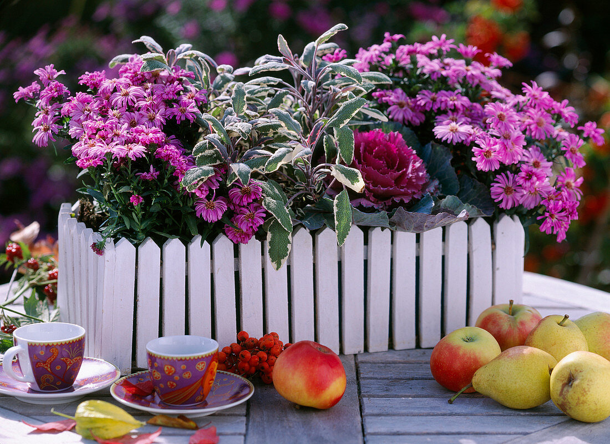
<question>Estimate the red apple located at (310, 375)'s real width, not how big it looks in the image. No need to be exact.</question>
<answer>3 inches</answer>
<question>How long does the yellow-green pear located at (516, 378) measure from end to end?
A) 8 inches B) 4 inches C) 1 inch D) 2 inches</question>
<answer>B</answer>
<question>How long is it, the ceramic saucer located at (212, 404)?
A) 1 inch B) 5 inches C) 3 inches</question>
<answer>B</answer>
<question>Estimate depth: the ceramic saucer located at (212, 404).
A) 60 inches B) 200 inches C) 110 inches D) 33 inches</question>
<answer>D</answer>
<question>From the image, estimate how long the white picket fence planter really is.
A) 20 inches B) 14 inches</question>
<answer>A</answer>
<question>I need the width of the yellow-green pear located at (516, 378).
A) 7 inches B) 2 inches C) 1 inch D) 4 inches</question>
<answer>B</answer>
